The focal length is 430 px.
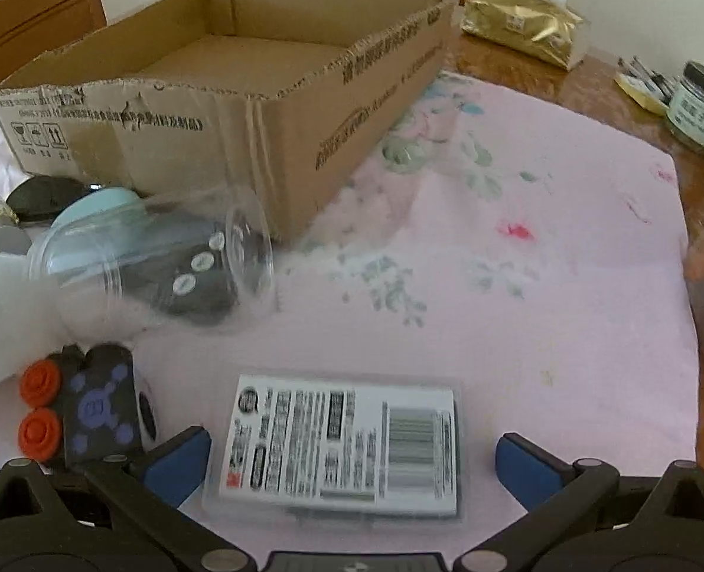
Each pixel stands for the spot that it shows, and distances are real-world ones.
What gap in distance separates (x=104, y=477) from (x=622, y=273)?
23.6cm

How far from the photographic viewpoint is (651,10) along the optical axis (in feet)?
2.621

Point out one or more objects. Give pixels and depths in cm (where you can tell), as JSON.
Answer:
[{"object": "dark toy car", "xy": [87, 410], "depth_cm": 12.1}, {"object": "flat clear packet", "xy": [341, 447]}, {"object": "gold tissue pack", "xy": [523, 26], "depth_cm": 38.6}, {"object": "clear plastic cup", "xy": [163, 257]}]

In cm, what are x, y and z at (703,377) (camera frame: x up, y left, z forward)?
(-4.0, -17.3, 16.2)

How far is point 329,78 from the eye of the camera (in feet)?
0.557

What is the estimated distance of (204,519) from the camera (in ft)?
0.414

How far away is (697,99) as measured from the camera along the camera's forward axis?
0.929 ft

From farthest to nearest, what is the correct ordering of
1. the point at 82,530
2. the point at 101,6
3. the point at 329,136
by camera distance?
the point at 101,6
the point at 329,136
the point at 82,530

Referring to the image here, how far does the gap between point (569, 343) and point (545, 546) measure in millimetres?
135

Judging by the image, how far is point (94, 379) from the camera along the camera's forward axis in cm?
12.9

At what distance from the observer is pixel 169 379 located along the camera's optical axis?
0.523ft

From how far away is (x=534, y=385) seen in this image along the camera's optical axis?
16.0 centimetres

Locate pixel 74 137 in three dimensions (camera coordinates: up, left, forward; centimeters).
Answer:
(8.7, 15.4, 20.1)

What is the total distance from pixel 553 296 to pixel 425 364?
0.242 ft

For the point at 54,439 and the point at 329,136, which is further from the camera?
the point at 329,136

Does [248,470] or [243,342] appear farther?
[243,342]

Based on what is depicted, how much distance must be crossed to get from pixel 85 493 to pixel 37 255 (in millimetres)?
99

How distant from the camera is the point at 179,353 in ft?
0.547
